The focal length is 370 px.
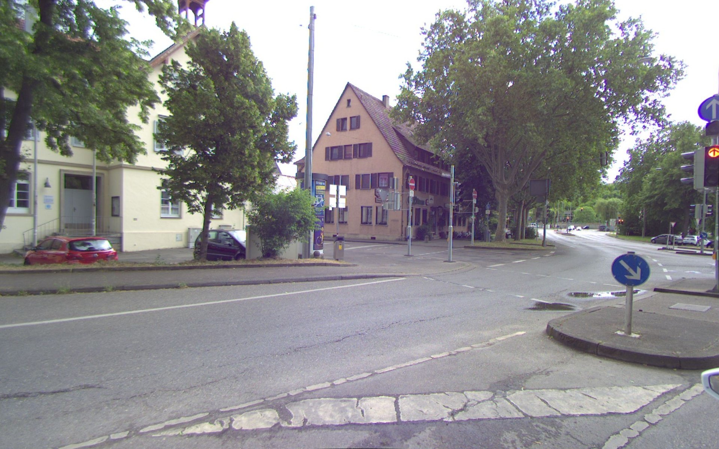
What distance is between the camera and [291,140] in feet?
38.2

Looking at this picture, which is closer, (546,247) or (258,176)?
(258,176)

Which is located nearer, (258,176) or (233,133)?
(233,133)

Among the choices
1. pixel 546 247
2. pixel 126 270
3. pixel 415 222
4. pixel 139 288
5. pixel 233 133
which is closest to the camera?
pixel 139 288

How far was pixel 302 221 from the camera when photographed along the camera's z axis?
12.6 meters

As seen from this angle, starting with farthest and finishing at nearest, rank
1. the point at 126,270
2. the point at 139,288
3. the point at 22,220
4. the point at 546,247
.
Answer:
the point at 546,247 → the point at 22,220 → the point at 126,270 → the point at 139,288

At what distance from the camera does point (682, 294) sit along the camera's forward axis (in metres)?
8.45

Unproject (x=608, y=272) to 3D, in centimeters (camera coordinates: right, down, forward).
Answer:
(333, 58, 499)

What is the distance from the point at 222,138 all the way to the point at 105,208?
16.1 m

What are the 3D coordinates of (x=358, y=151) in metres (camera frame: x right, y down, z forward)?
(-0.31, -7.00, 35.29)

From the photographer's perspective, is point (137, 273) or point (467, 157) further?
point (467, 157)

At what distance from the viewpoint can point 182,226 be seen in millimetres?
22872

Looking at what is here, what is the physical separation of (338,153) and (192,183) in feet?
81.5

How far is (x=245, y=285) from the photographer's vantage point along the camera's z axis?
8.35m

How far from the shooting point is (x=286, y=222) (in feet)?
39.3

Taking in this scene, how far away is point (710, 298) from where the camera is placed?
794cm

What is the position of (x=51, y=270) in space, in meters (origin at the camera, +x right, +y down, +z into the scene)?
(-7.22, 0.97, 8.56)

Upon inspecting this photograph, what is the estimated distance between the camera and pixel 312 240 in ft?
60.0

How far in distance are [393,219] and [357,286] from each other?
2414 centimetres

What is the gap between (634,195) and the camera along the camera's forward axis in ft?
212

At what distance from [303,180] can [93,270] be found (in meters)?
7.69

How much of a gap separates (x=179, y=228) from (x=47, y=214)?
21.0 feet

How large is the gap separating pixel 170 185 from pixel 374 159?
80.3 feet
